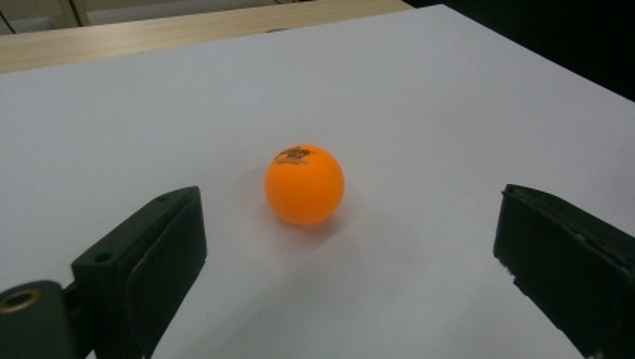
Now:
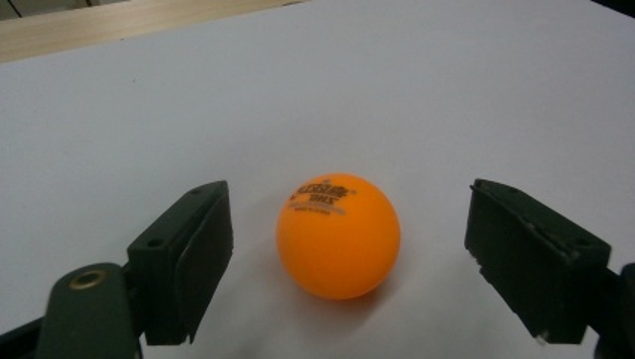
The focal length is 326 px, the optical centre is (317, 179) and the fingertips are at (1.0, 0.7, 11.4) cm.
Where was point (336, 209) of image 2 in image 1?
[303, 161]
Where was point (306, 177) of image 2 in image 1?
[286, 147]
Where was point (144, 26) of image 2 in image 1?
[138, 44]
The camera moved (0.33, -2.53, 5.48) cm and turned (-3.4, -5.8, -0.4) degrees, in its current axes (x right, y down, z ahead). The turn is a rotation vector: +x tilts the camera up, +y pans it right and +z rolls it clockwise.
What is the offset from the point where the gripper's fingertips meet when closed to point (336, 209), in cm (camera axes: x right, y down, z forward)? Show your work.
Match in image 1: (303, 161)
Lens distortion: small
Corrected for the turn = (303, 161) rotated by (3.4, 5.8, 0.4) degrees = (336, 141)
Parallax in y = 141 - 209 = -68 px
Pixels from centre = 141 - 179 = -38 px
Depth = (focal length * move down - pixels from centre * move ahead) / parallax = (326 * (-2.53) - (-38) * 5.48) / (-68) = (-824.78 - (-208.24)) / (-68) = -616.54 / (-68) = 9.1 cm
Right of the camera = (x - centre x) * depth / focal length = (336 - 317) * 9.1 / 326 = 0.5 cm
Down from the camera = (y - centre y) * depth / focal length = (209 - 179) * 9.1 / 326 = 0.8 cm
From the fingertips = (right, down, depth) - fingertips = (0.5, 0.8, 9.1) - (1.0, 0.7, 11.4) = (-0.5, 0.1, -2.3) cm
Would the fingertips close on that exact spot? yes
